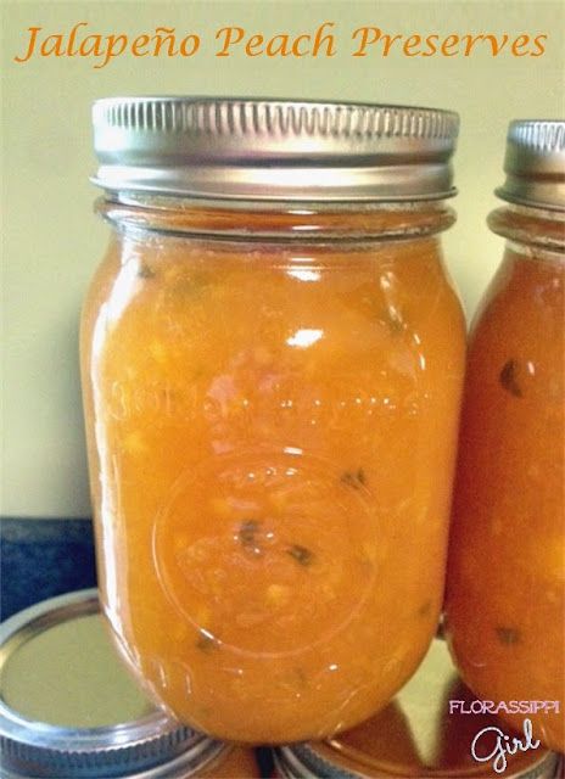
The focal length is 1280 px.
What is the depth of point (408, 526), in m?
0.28
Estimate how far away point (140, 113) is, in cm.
24.8
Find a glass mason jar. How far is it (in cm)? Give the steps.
Pixel: (272, 405)
Edge pixels: (272, 104), (272, 741)
Size in the image = 741 - 104 = 637 px
True size ≈ 13.3 cm
Distance = focal length * true size / size in the image = 1280 * 13.3 / 637 = 26.7 cm
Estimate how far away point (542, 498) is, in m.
0.28
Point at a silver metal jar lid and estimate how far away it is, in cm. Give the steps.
Pixel: (275, 147)
Edge pixels: (96, 144), (451, 155)
Size in the image = sqrt((451 - 96)^2 + (155 - 144)^2) = 355 px
True size ≈ 6.8 cm
Distance = focal length * true size / size in the image = 1280 * 6.8 / 355 = 24.5 cm
